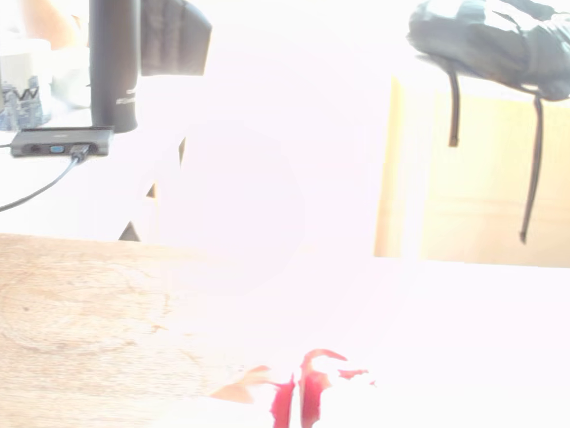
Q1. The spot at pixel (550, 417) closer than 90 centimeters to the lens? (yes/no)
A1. yes

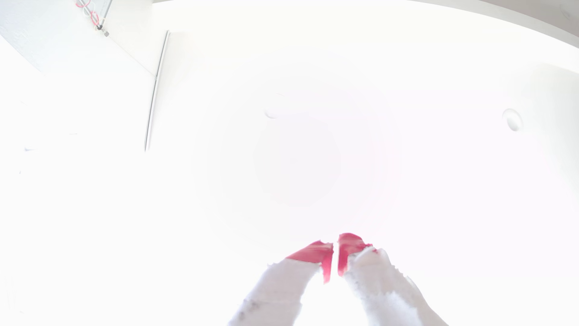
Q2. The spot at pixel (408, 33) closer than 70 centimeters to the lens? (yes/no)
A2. yes

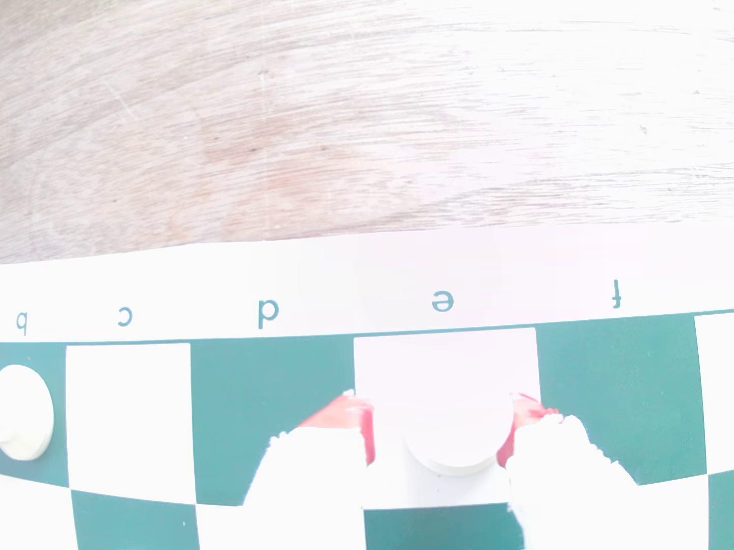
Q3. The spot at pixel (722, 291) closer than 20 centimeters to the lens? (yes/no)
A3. yes

